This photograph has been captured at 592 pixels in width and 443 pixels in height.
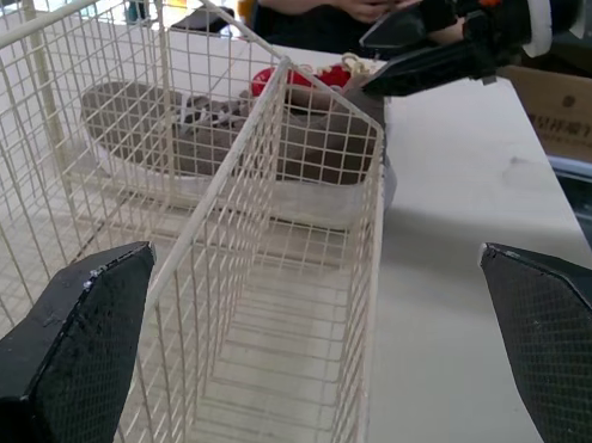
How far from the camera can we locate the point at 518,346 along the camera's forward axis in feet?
0.286

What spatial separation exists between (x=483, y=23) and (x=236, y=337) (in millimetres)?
248

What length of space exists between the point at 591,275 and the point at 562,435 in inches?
0.99

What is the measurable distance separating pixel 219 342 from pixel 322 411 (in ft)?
0.228

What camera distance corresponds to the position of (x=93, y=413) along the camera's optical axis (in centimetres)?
6.8

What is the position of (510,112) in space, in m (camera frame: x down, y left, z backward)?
(-0.138, -0.271, -0.606)

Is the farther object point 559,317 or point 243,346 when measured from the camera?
point 243,346

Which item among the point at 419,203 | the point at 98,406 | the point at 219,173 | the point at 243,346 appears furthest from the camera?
the point at 419,203

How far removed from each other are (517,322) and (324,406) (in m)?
0.192

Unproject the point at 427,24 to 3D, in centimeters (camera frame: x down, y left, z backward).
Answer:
(-13.6, -9.1, -32.8)

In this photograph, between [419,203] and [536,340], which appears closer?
[536,340]

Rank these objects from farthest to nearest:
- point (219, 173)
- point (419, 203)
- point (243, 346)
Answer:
1. point (419, 203)
2. point (243, 346)
3. point (219, 173)

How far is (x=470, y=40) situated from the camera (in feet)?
0.981

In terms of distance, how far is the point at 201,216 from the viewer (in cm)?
15.4

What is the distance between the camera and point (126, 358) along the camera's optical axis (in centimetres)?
8.2

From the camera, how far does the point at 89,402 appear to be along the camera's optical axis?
0.066 meters

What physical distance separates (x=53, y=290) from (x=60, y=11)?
151mm

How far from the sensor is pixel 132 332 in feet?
0.280

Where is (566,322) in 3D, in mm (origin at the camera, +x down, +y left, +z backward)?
(15, -41, -73)

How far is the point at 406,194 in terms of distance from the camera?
43.2cm

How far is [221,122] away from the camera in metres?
0.366

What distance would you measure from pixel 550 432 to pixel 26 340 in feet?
0.262

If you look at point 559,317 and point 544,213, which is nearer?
point 559,317
